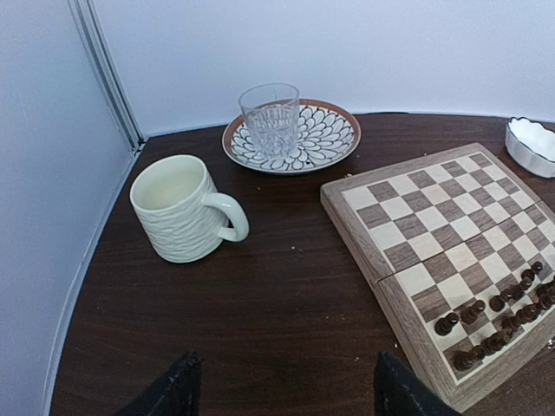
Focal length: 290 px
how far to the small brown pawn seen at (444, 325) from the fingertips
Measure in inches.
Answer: It's 7 in.
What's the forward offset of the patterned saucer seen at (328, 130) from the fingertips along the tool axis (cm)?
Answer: 41 cm from the fingertips.
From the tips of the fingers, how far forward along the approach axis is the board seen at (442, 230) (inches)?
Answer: 8 in in the pointing direction.
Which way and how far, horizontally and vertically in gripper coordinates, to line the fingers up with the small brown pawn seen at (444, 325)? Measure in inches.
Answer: Go 5 in to the right and 3 in down.
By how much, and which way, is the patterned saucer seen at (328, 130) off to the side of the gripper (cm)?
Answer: It's 6 cm to the right.
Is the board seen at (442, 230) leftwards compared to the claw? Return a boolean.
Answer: false
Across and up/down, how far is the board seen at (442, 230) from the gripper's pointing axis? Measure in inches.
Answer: The sideways and vertical offset from the gripper's axis to the board seen at (442, 230) is 7 in to the right and 2 in down.
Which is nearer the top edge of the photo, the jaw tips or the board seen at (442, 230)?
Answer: The board seen at (442, 230) is closer to the top edge than the jaw tips.
